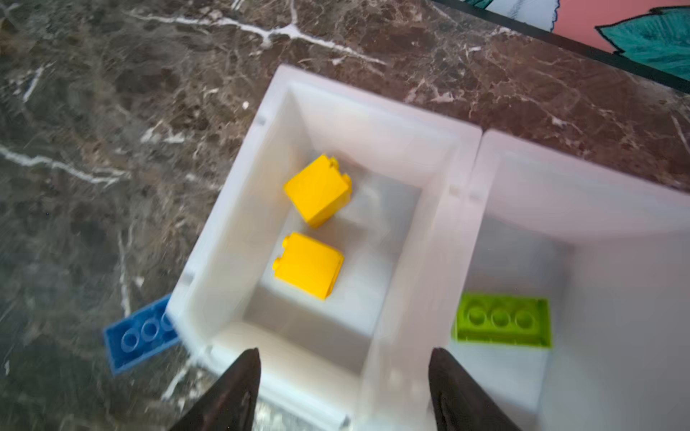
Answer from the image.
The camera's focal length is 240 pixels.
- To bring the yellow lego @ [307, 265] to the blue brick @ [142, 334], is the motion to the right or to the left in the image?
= left
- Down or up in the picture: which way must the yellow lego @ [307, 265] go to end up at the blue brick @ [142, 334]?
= down
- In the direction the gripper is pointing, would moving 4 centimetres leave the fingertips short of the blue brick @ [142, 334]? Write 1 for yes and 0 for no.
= 1
